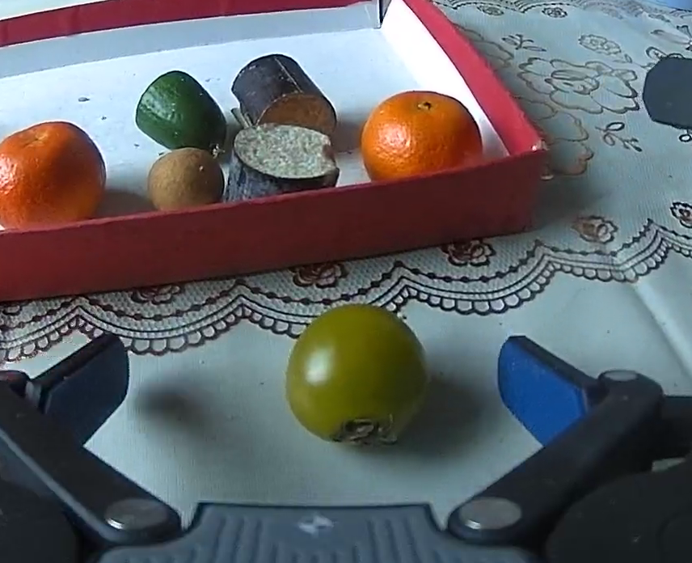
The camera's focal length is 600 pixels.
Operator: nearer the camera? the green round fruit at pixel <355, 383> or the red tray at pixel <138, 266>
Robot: That's the green round fruit.
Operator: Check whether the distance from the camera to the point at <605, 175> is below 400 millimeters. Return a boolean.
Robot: True
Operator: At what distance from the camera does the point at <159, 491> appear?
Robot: Maybe 139 millimeters.
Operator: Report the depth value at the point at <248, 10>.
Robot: 305 millimeters from the camera.
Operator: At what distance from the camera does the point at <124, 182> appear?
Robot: Roughly 224 millimeters.
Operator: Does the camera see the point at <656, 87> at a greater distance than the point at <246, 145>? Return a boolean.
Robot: False
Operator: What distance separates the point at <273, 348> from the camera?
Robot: Around 175 millimeters.
